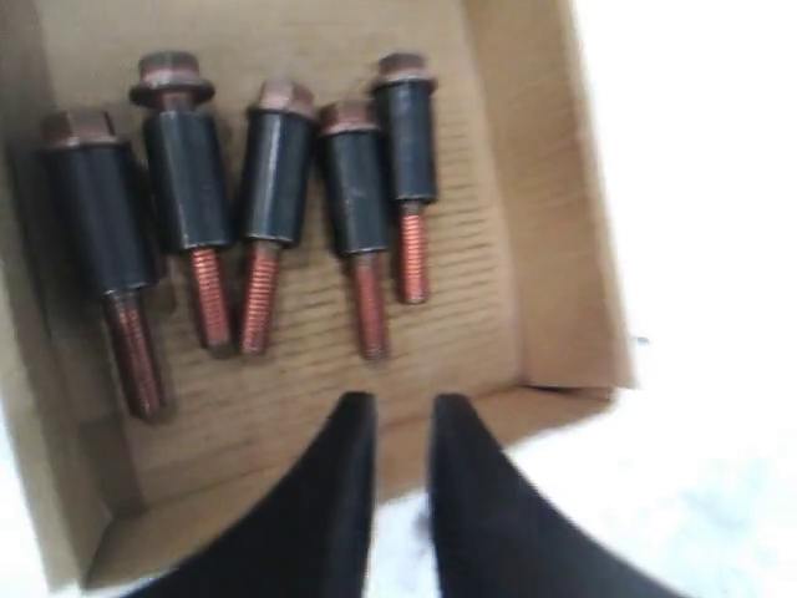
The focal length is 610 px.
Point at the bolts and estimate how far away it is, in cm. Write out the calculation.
Position in the image: (280, 163)
Endpoints: (260, 353), (285, 79)
Apparent size = sqrt((285 - 260)^2 + (353 - 79)^2) = 275 px
Physical size ≈ 8.9 cm
Distance from the camera = focal length * physical size / apparent size = 610 * 8.9 / 275 = 19.7 cm
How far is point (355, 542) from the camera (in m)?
0.081
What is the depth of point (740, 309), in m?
0.300
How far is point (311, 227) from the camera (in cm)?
20.9
